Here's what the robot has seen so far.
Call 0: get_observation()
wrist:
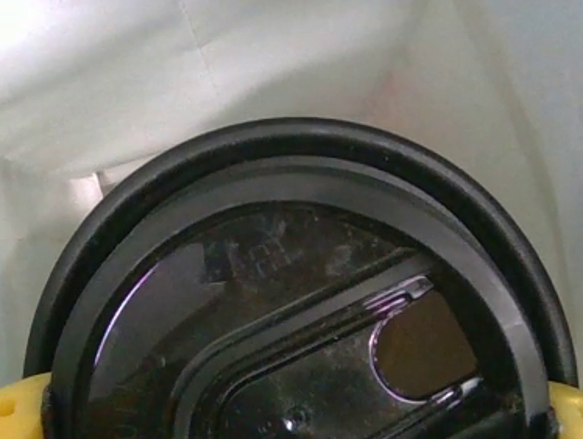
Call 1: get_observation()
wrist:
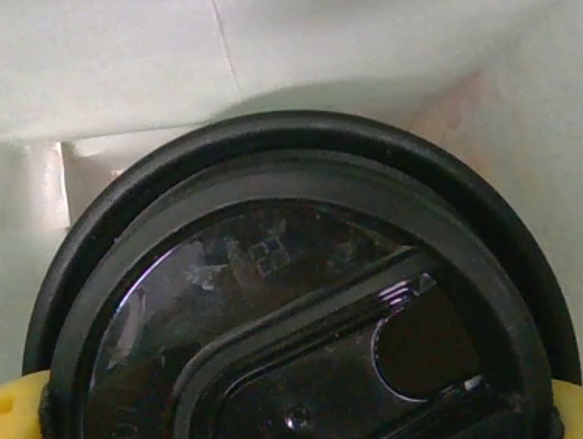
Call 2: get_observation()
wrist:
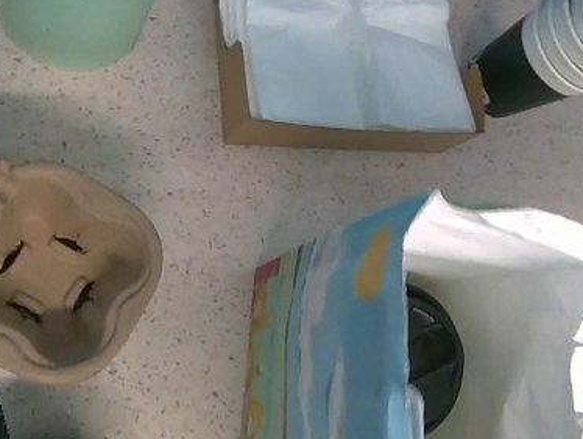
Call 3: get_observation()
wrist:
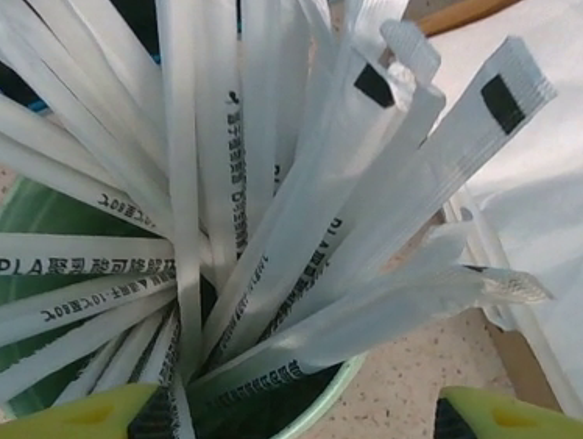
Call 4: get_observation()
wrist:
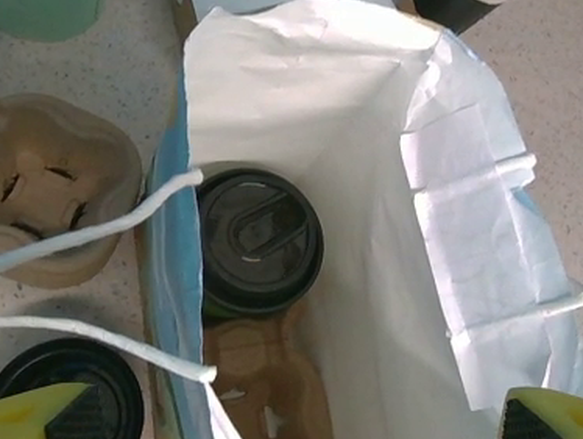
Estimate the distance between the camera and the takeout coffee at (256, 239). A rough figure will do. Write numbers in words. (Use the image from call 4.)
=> Three hundred fifty-two millimetres.
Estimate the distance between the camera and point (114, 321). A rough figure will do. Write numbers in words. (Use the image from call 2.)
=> Three hundred twenty-eight millimetres.
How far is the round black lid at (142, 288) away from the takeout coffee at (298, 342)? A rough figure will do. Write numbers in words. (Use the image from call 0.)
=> Twenty-four millimetres.
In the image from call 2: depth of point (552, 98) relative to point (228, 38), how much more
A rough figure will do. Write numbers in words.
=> Sixty-eight millimetres.
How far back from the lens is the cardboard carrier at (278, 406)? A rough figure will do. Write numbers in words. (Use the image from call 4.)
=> Four hundred thirty-seven millimetres.
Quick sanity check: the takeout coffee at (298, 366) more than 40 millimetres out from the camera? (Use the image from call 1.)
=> Yes.
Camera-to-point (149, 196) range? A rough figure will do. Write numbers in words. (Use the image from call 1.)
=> Ninety-four millimetres.
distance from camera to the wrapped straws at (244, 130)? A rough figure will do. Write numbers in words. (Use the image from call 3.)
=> One hundred fifty-eight millimetres.
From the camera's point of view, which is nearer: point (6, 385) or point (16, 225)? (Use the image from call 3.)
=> Point (6, 385).
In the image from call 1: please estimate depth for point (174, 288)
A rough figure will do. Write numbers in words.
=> Eighty-five millimetres.
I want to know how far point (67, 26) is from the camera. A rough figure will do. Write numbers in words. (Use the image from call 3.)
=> One hundred thirty-five millimetres.
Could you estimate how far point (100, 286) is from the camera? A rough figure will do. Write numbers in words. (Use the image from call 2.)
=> Three hundred fifty-six millimetres.
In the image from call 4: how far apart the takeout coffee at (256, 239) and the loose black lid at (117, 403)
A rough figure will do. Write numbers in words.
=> One hundred thirty-five millimetres.
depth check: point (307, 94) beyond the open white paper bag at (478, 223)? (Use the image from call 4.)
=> Yes.
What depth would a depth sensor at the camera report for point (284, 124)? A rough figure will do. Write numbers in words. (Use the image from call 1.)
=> Ninety-one millimetres.
